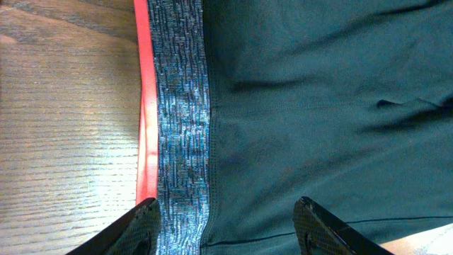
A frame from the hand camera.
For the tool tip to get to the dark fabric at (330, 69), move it 0.091 meters right, 0.029 meters up and 0.134 meters forward.
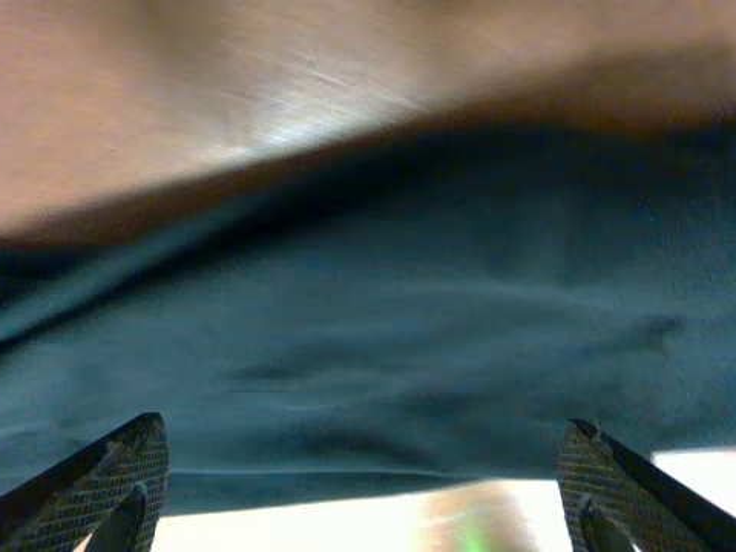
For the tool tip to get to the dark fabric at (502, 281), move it 0.038 meters right, 0.012 meters up and 0.052 meters forward.
